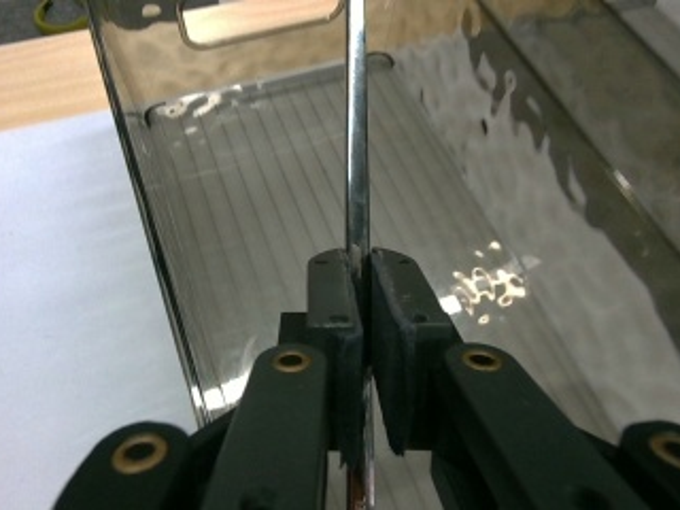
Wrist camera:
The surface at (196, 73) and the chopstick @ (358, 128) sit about 18 centimeters from each other.
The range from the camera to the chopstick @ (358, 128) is 10 centimeters.
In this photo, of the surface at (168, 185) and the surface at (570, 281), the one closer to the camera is the surface at (570, 281).
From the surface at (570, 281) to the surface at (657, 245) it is 4 centimeters.
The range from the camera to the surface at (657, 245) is 15 centimeters.
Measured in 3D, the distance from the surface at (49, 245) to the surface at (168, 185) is 6 centimeters.
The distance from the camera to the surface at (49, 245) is 21 centimeters.
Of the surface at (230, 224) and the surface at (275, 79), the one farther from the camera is the surface at (275, 79).
